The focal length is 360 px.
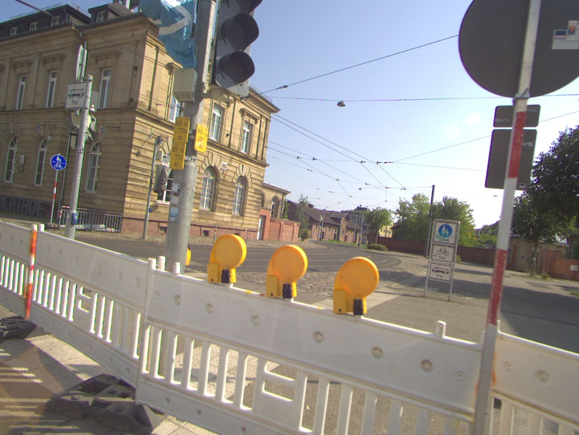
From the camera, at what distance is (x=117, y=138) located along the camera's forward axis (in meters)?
18.4

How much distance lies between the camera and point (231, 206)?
2503cm

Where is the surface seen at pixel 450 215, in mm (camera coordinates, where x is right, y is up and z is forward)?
(19032, 263, 41970)

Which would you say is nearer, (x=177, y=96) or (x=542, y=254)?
(x=177, y=96)

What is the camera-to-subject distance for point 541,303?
12.2 m

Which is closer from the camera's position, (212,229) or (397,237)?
(212,229)

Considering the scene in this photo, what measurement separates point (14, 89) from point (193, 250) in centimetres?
2687

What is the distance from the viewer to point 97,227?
1644 centimetres

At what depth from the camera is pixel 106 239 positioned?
46.9 ft

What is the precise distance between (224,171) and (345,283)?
15.2 metres

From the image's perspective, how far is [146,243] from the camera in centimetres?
1488

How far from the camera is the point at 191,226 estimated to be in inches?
113

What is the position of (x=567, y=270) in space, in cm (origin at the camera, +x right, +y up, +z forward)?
(2608, -482, 3313)

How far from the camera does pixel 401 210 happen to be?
6273cm

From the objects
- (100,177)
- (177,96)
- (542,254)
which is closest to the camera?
(177,96)

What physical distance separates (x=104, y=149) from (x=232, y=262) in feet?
36.6

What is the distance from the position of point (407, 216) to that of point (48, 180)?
167 ft

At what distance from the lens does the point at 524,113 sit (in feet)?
5.37

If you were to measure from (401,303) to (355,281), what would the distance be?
3649mm

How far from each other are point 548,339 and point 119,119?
19.1 metres

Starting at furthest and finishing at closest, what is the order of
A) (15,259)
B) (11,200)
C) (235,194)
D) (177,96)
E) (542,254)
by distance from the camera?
(542,254)
(235,194)
(11,200)
(15,259)
(177,96)

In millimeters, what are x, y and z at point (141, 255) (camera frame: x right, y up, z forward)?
(-4462, -1115, 10779)

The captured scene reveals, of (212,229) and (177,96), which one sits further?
(212,229)
